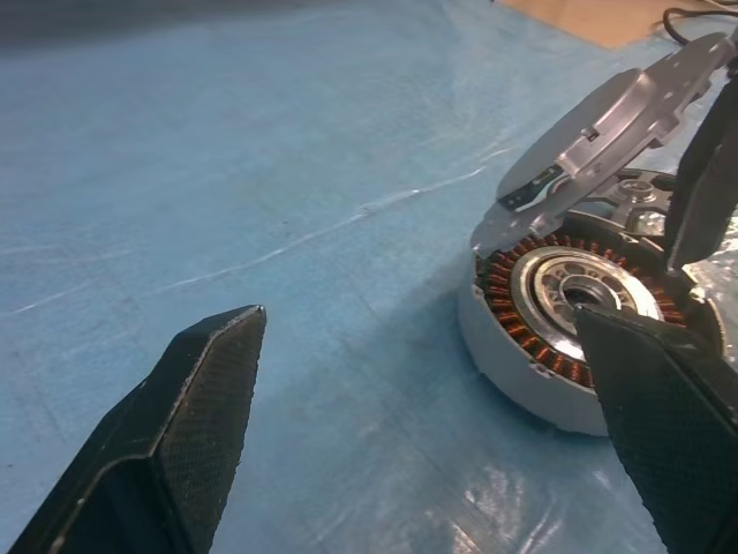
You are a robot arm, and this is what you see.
Pixel (118, 214) — depth?
=> The depth is 8.4 in.
Is it the case that the silver hub at (629, 188) lies farther from the camera than pixel (305, 30)?
=> no
Estimate the camera's range to pixel (190, 402).
=> The camera is 2.7 in from pixel (190, 402).
Depth reading at pixel (533, 499)?
=> Depth: 5.7 in.
What's the depth of pixel (625, 236) in this frame?
=> Close to 7.5 in.
Is pixel (19, 237) more distant from the camera than 6 in?
=> yes
Please tell me the depth of pixel (529, 297) as seen from the camera.
=> Approximately 6.6 in.
Taking depth into account, what's the distance between the silver hub at (629, 188) and pixel (19, 237)?
=> I'd say 11.1 in.
